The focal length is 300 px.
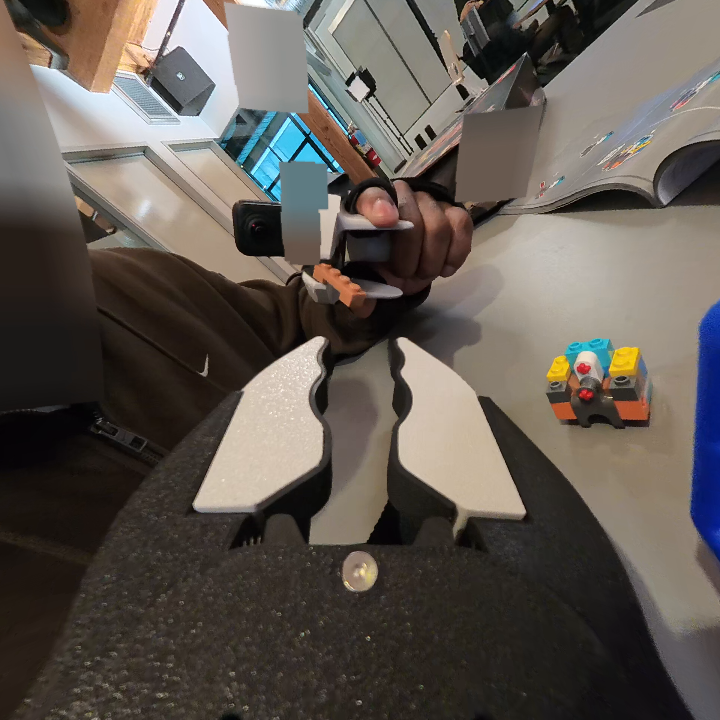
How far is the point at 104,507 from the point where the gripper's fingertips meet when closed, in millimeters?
214

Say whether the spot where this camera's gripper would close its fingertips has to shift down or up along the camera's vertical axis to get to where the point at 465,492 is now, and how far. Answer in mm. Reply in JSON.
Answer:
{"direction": "down", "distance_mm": 37}

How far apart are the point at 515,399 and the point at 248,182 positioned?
174.58 inches

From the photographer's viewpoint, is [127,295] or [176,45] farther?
[176,45]

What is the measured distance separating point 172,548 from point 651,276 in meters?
0.24

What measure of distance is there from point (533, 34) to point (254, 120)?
3279 mm

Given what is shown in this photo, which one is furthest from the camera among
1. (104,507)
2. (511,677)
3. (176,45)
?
(176,45)

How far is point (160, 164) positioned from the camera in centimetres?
277.6

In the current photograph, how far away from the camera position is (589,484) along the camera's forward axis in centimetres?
12.5

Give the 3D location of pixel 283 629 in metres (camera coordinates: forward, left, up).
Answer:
(0.043, 0.011, -0.039)

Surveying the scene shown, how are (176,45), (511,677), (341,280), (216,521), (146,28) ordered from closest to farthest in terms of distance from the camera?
(511,677), (216,521), (341,280), (146,28), (176,45)

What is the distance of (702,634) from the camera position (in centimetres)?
8.4

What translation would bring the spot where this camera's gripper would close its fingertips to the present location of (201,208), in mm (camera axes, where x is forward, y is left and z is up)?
(2824, 1557, 1479)

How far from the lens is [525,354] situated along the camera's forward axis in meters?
0.19

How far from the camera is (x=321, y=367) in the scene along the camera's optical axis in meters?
0.11

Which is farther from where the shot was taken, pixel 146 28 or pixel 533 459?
pixel 146 28

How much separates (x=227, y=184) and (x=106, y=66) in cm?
119.1

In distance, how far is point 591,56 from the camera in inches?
18.97

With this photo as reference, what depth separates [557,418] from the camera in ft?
0.50

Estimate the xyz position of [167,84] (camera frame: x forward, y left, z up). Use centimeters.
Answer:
(309.0, 197.0, 281.4)

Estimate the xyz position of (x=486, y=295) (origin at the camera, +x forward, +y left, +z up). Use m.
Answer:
(0.267, -0.112, 0.057)

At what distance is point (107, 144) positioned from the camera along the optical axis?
7.621ft

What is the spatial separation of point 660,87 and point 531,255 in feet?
0.68

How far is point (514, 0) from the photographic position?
11.734 feet

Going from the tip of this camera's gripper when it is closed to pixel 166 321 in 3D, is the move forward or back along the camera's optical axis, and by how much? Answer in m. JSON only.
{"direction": "forward", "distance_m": 0.161}

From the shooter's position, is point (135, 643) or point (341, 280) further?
point (341, 280)

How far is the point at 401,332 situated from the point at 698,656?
0.28 meters
